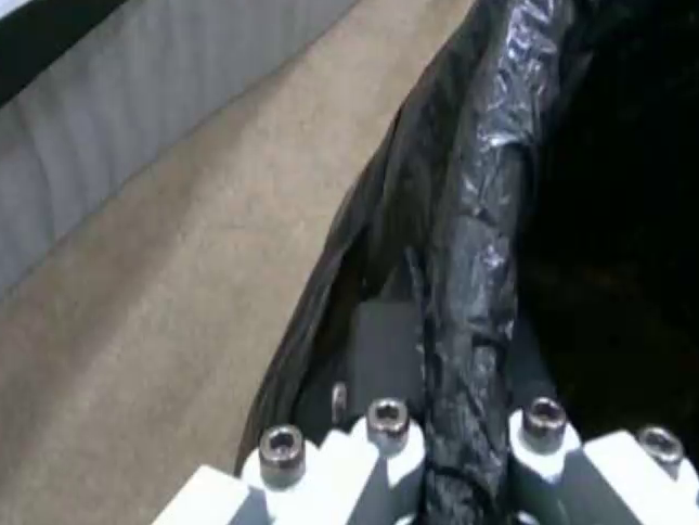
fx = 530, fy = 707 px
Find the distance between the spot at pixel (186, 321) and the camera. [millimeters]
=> 549 mm
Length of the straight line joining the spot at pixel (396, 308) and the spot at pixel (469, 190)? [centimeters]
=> 2.3 cm
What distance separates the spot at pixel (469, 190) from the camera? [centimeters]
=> 10.5 cm
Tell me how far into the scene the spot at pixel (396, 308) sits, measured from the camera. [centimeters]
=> 10.8 cm
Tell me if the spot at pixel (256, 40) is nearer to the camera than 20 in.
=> no
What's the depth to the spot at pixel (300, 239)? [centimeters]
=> 62.8 cm
